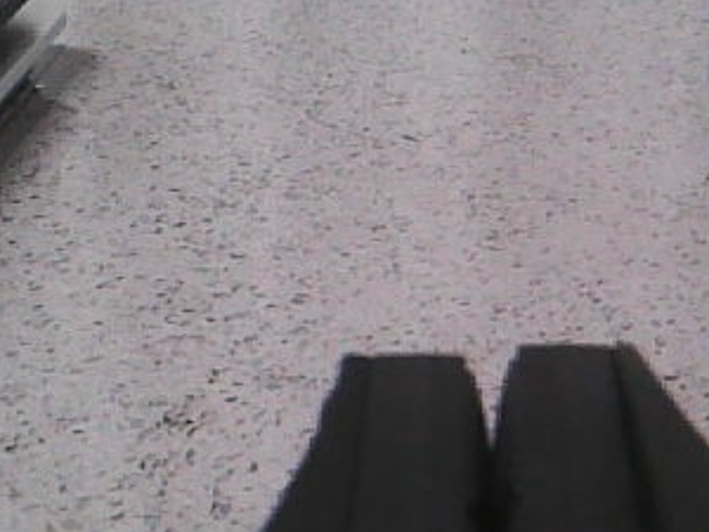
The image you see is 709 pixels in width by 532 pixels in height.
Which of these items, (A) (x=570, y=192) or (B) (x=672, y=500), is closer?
(B) (x=672, y=500)

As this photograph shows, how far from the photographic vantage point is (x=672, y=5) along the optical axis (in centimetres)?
44.6

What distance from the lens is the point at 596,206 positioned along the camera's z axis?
317 millimetres

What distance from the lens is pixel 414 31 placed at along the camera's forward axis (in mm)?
426

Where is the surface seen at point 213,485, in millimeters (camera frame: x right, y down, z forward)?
(-26, 41, 233)

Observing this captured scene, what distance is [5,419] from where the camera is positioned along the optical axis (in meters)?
0.25

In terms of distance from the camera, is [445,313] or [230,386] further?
[445,313]

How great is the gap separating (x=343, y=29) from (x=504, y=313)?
0.608 ft

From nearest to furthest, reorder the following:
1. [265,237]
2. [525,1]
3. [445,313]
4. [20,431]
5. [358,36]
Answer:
[20,431] → [445,313] → [265,237] → [358,36] → [525,1]

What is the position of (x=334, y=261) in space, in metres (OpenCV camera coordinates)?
(-0.005, -0.001, 0.297)

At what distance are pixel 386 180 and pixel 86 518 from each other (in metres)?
0.14

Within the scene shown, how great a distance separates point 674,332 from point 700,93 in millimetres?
137

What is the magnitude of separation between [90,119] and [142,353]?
12.1cm

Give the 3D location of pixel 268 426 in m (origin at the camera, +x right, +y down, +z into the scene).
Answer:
(-0.017, 0.032, 0.246)

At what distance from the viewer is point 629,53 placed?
40.7 cm

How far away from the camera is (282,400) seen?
252 mm

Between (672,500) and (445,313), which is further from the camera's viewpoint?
(445,313)

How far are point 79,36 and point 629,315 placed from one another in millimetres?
240

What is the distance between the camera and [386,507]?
8.7cm

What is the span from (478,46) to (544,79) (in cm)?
3.7

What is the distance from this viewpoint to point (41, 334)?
0.27 m

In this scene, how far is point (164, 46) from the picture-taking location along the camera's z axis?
41.4cm

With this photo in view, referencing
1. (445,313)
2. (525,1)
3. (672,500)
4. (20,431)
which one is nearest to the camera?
(672,500)
